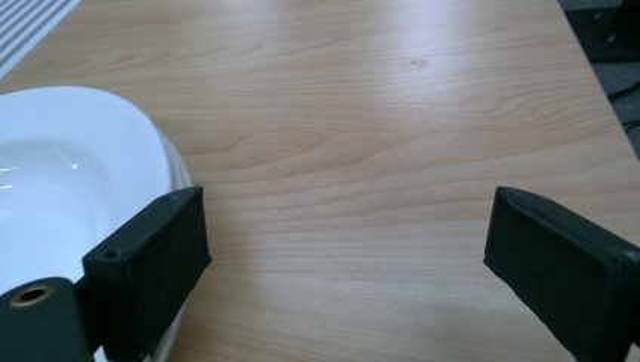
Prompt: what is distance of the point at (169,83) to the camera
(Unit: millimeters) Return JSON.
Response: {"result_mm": 251}

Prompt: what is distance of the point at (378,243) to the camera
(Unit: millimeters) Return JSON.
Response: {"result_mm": 150}

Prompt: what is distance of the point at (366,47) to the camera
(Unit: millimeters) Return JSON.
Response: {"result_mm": 234}

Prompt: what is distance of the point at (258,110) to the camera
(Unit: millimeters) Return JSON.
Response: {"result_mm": 215}

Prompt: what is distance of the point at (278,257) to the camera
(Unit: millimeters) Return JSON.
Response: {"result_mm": 154}

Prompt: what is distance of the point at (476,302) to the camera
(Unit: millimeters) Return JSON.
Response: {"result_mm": 129}

